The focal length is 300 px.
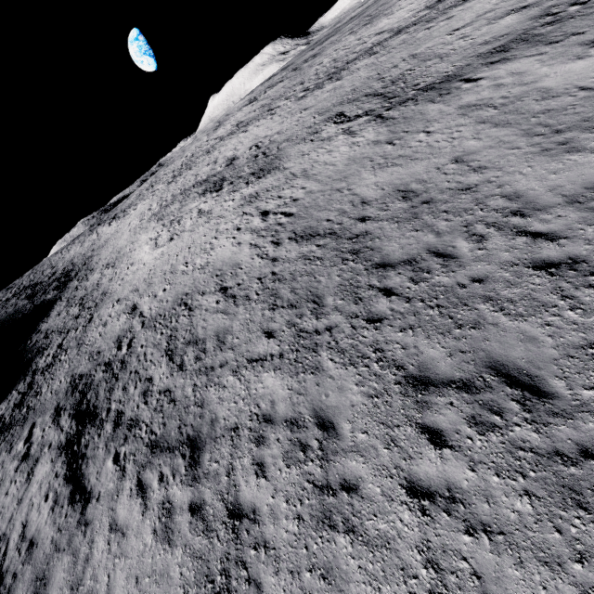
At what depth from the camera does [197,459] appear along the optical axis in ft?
27.3

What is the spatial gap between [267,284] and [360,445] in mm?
7300

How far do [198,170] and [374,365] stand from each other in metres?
39.9

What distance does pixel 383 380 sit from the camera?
281 inches

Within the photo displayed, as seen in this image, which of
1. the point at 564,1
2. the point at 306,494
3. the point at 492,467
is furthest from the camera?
the point at 564,1

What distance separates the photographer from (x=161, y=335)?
46.2 ft

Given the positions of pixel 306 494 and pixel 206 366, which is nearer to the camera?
pixel 306 494

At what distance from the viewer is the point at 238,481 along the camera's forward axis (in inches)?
288

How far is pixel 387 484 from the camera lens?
5742mm

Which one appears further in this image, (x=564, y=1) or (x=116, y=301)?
(x=116, y=301)

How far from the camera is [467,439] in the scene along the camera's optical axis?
559 cm

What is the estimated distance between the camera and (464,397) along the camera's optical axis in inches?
238

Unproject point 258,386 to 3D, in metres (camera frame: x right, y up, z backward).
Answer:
(-1.16, -2.69, -8.93)

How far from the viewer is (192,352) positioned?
1181 centimetres

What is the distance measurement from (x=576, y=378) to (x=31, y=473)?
58.7 ft

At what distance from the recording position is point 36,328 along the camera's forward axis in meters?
29.7

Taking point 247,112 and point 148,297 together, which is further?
point 247,112

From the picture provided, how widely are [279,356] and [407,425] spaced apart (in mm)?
4246

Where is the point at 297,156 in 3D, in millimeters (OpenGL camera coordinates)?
(32, 9624, -20328)

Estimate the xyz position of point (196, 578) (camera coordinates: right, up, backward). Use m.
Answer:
(-2.15, -6.01, -6.34)

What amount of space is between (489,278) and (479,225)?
6.91 feet

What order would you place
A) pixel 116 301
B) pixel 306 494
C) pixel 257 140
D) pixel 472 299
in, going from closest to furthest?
pixel 306 494
pixel 472 299
pixel 116 301
pixel 257 140

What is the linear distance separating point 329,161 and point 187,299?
11.0m
